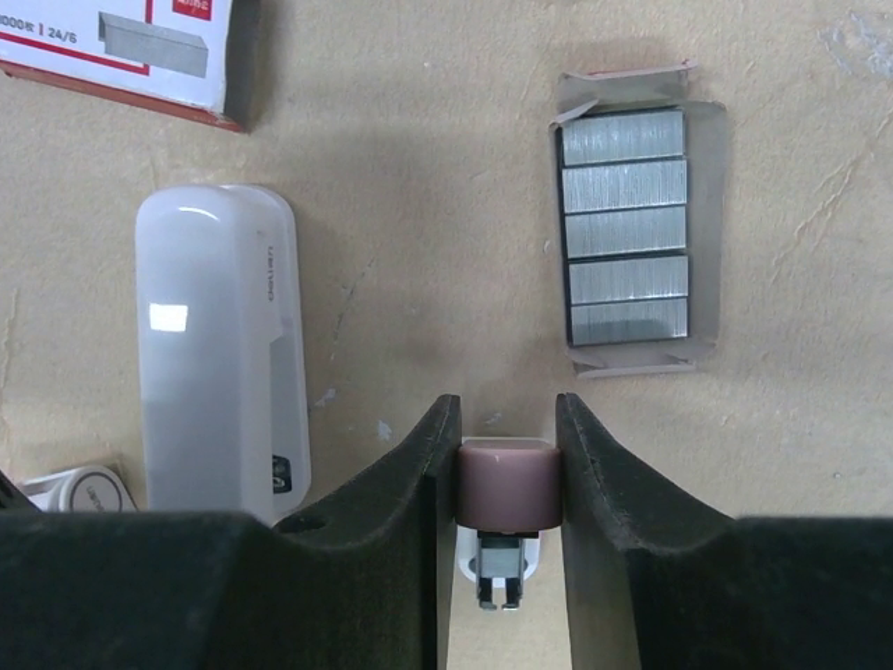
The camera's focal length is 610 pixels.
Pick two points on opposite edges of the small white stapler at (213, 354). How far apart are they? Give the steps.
Real span: about 4.5 cm
Edges: (140, 358), (302, 350)
Span in pixels = sqrt((302 - 140)^2 + (358 - 350)^2) = 162 px
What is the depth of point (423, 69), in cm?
16.9
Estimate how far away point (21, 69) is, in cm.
16.0
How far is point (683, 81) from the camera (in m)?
0.16
